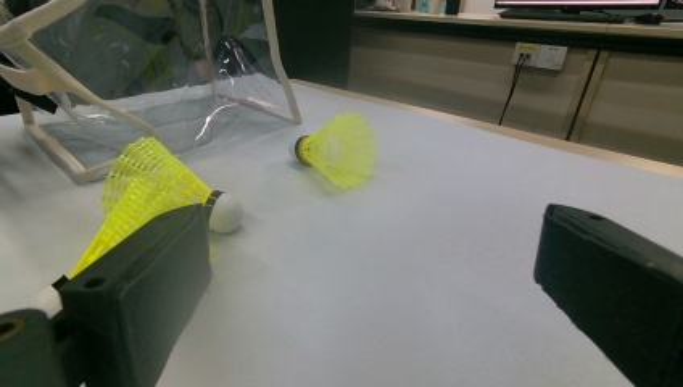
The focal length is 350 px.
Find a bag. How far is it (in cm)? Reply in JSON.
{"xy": [140, 45], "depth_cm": 30.7}
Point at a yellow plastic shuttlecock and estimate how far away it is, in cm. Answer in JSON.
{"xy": [337, 149], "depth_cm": 33.0}
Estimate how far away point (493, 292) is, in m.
0.200
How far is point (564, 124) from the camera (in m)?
1.308
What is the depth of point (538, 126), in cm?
136.6
